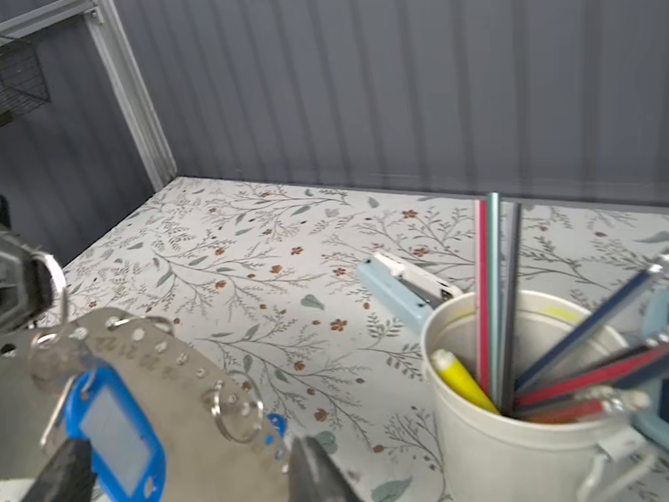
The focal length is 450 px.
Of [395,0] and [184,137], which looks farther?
[184,137]

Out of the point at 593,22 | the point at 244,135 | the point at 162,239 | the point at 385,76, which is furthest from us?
the point at 244,135

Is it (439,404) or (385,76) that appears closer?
(439,404)

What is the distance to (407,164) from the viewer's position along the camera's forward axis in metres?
0.68

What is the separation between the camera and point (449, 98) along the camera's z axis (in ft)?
1.97

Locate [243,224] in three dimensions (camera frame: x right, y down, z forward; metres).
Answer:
(-0.142, -0.039, 0.686)

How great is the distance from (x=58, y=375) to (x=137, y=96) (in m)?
0.84

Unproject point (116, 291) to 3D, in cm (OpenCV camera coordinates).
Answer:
(-31.8, 5.9, 60.9)

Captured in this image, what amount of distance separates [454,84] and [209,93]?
1.327 ft

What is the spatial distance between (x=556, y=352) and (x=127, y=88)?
2.675 ft

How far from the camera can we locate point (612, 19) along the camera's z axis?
496mm

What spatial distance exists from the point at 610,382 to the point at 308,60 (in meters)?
0.52

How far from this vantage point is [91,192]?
79.4cm

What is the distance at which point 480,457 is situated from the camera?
0.29m

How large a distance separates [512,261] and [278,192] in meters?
0.47

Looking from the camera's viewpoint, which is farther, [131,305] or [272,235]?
[272,235]

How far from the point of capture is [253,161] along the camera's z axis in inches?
31.99

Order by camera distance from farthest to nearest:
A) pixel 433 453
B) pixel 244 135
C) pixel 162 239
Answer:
pixel 244 135 → pixel 162 239 → pixel 433 453

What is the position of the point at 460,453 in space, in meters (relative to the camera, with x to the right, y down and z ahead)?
(0.066, 0.108, 0.307)

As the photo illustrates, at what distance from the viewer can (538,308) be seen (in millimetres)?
326

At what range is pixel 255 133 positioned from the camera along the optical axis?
77.3 centimetres

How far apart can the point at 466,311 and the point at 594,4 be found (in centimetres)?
33.3

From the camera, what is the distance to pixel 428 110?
62.0cm
